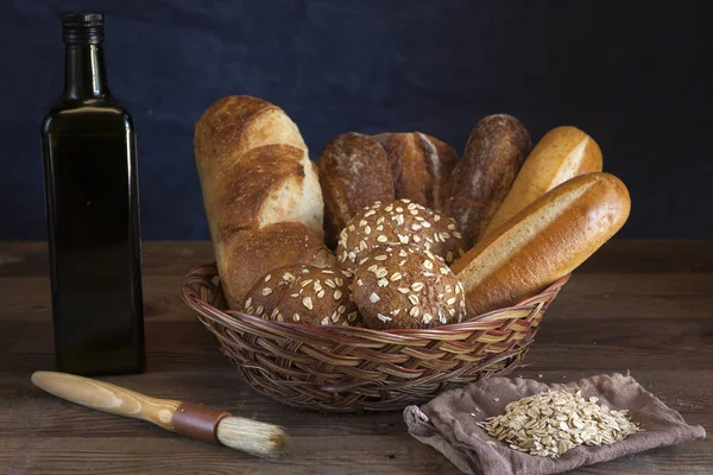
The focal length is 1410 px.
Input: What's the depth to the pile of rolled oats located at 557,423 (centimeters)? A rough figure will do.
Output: 110
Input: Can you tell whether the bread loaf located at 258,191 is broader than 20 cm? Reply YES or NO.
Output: NO
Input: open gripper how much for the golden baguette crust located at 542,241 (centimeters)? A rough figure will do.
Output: 7
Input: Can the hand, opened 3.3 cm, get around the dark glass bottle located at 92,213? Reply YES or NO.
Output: NO
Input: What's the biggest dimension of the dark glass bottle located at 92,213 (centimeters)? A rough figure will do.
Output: 31
